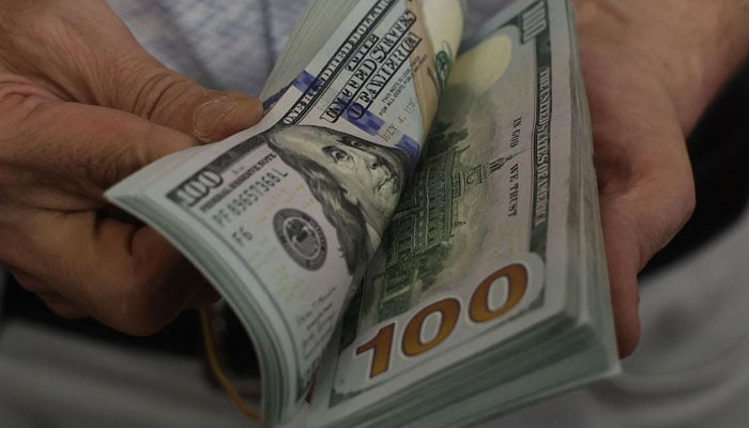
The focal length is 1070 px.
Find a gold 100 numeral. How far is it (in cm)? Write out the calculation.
Location: (446, 319)
Edges: (356, 353), (525, 278)
Apparent span = √((525 - 356)² + (353 - 278)²) = 185 px
True span ≈ 4.6 cm
Distance = focal length · true span / apparent span = 1070 · 4.6 / 185 = 26.6 cm
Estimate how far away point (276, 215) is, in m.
0.26
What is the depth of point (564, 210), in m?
0.27
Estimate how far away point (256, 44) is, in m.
0.39
